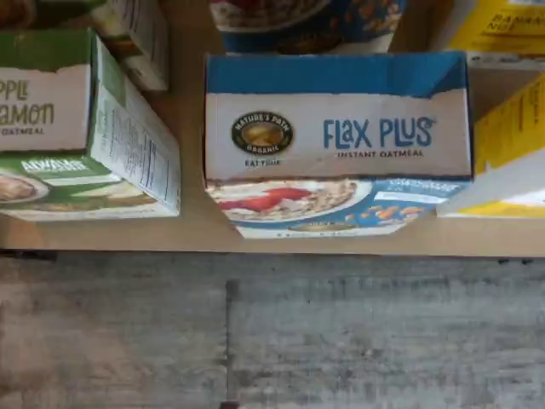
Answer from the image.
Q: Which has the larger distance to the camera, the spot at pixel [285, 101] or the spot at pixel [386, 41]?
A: The spot at pixel [386, 41].
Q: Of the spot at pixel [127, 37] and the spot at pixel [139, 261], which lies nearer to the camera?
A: The spot at pixel [127, 37].
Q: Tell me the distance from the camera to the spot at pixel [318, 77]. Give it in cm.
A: About 24.8 cm.
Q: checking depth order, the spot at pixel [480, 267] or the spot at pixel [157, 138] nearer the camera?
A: The spot at pixel [157, 138].
